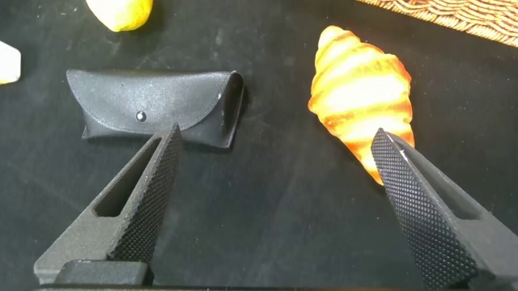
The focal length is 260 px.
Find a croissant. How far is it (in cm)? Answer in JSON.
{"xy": [360, 87], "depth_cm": 20.2}
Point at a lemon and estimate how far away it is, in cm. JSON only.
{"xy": [123, 14], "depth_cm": 26.3}
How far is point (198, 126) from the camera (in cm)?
24.6
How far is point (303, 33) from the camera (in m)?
0.267
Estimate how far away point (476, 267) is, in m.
0.064
